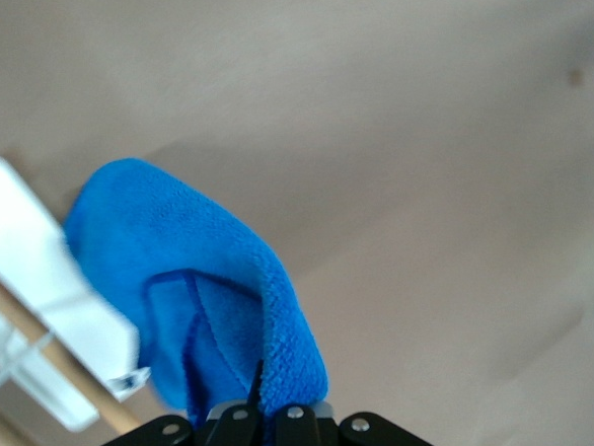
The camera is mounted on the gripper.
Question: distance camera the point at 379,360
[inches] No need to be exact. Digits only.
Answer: 20

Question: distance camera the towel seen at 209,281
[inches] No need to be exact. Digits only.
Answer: 7

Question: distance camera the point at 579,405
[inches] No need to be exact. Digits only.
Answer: 28

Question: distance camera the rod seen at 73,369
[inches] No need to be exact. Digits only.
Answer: 10

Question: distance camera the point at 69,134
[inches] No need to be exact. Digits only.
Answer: 13

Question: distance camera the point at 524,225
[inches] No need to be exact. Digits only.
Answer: 22

